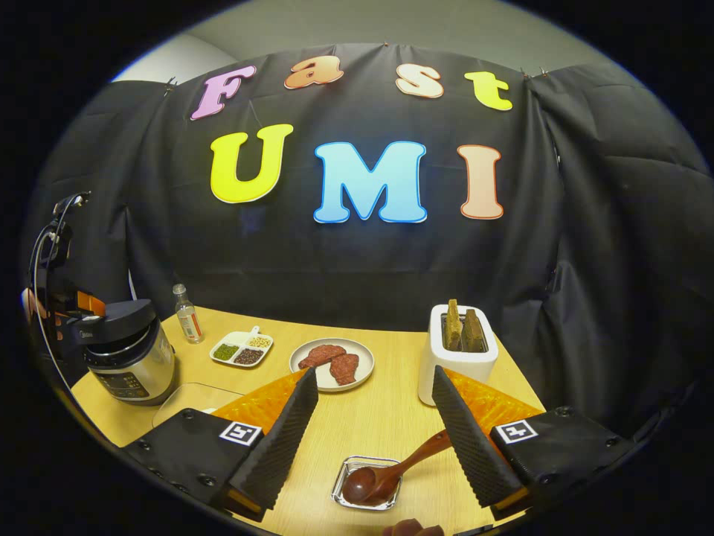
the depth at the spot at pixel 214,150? Approx. 668 millimetres.
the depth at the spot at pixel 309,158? Approx. 698 millimetres.
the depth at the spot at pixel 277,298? Approx. 807 millimetres.
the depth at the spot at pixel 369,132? Approx. 679 millimetres.
